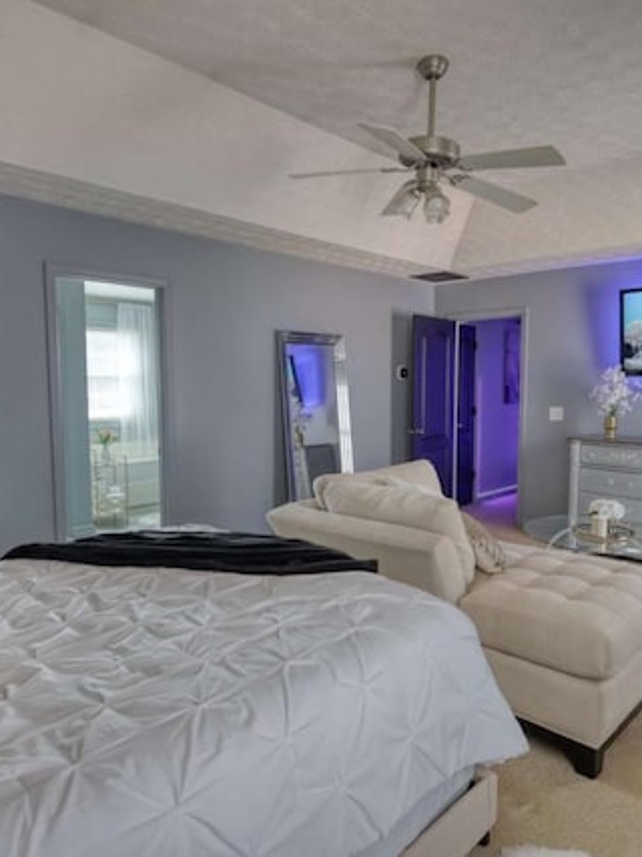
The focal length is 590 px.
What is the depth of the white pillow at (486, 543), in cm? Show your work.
Endpoints: (469, 513), (486, 574)
Real span ~ 29.3 cm
Apparent span = sqrt((486 - 469)**2 + (574 - 513)**2) = 63 px
Distance = focal length * real span / apparent span = 590 * 29.3 / 63 = 274.4 cm
